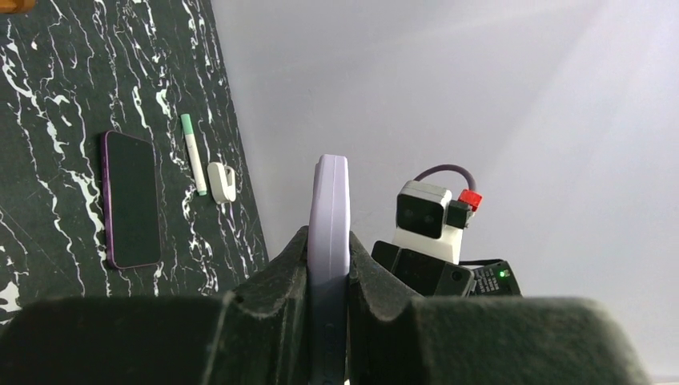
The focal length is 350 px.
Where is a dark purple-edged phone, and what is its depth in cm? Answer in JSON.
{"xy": [130, 200], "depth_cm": 37.4}
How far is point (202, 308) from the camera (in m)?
0.034
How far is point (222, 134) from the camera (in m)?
0.630
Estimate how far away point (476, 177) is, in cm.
69.2
